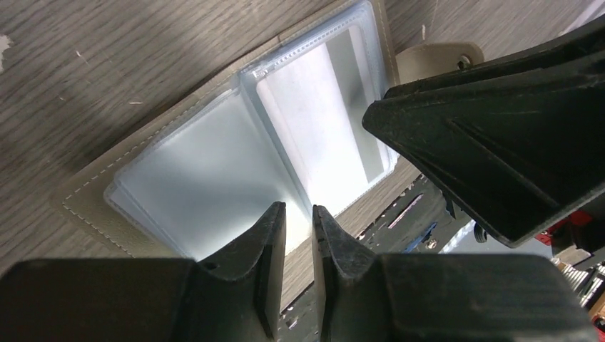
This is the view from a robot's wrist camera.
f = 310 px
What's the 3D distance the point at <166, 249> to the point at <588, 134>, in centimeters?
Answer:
approximately 16.3 cm
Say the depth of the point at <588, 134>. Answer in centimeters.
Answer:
approximately 9.7 cm
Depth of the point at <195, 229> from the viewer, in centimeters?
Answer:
approximately 13.9 cm
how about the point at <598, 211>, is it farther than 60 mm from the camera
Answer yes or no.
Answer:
yes
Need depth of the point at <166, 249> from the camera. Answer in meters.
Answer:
approximately 0.136 m
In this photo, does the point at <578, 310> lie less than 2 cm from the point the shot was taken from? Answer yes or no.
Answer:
no
